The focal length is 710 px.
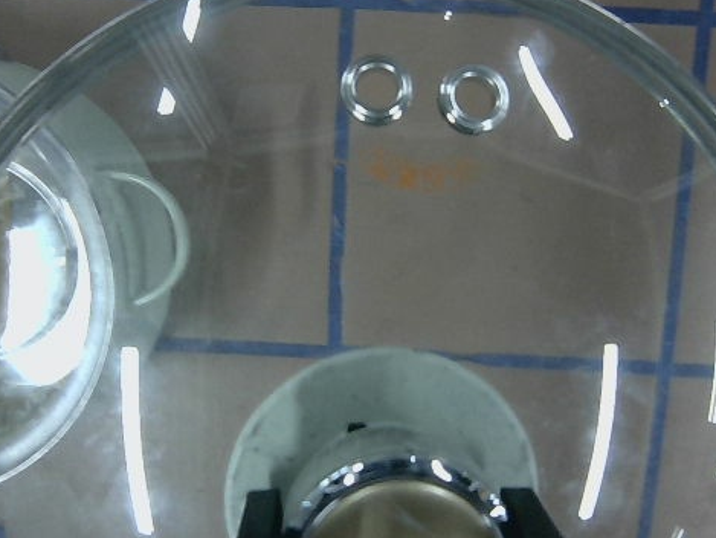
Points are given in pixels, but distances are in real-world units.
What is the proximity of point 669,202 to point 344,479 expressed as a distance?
15.94 inches

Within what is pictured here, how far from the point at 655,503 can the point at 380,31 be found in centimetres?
36.2

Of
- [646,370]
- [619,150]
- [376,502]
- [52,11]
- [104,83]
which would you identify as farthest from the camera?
[646,370]

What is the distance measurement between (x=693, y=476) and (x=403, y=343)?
212 millimetres

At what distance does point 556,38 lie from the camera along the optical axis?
17.4 cm

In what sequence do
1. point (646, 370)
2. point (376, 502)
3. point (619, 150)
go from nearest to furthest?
point (376, 502) → point (619, 150) → point (646, 370)

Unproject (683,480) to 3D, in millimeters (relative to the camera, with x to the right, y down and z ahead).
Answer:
(217, 141, 479)

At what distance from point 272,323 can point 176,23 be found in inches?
13.58

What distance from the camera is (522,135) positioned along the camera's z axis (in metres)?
0.435

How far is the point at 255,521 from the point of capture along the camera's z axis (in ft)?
0.457

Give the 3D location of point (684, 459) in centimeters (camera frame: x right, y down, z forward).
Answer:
(22.4, 13.0, 49.2)

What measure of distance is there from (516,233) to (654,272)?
100 mm

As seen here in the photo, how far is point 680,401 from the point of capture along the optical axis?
0.508 meters

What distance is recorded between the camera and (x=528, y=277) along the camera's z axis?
49.7 cm

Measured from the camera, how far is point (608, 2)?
472mm

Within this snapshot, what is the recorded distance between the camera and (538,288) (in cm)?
49.8

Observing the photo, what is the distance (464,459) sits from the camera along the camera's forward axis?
13.9 cm

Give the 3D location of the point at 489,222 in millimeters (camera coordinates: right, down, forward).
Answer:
(90, -32, 491)

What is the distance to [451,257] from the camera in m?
0.494

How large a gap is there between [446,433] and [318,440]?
1.07 inches

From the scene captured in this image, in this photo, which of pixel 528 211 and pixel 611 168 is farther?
pixel 528 211

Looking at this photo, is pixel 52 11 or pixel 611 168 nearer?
pixel 611 168
